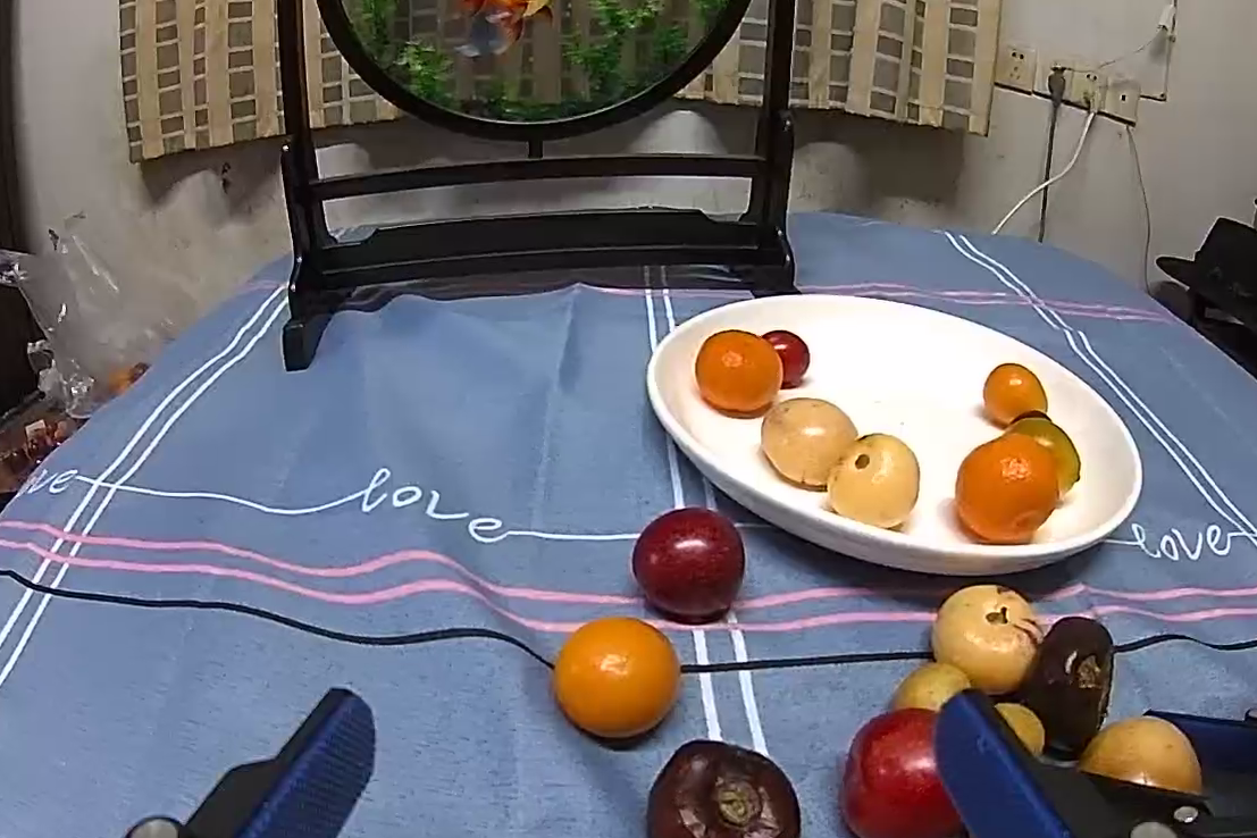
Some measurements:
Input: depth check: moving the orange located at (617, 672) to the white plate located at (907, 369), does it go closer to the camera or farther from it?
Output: farther
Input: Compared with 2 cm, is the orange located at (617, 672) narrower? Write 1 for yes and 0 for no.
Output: 0
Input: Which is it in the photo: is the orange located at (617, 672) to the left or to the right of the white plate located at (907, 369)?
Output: left
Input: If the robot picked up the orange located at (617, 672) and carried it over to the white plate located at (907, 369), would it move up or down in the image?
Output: up
